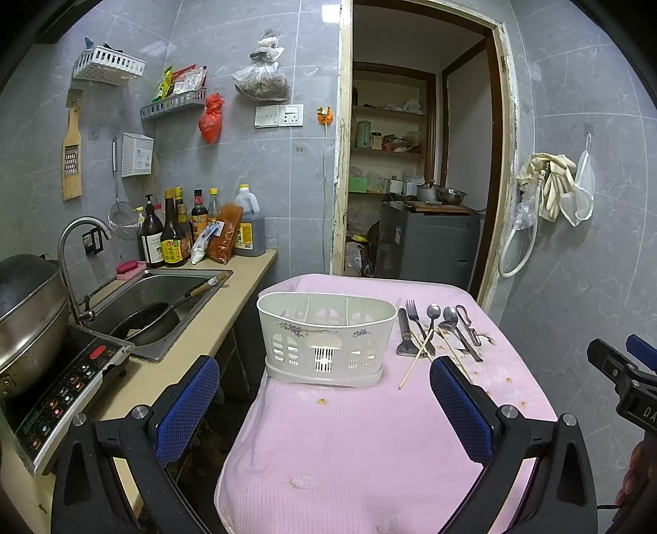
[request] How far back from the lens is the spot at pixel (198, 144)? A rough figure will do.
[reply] 77 cm
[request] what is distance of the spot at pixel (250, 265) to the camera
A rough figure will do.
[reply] 79 cm
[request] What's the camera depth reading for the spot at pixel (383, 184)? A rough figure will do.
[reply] 200 cm
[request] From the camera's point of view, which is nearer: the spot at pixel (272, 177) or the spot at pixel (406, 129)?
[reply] the spot at pixel (272, 177)
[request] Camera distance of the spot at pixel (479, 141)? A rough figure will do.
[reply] 115 cm
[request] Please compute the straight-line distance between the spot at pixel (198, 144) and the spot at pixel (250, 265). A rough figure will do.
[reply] 54 cm
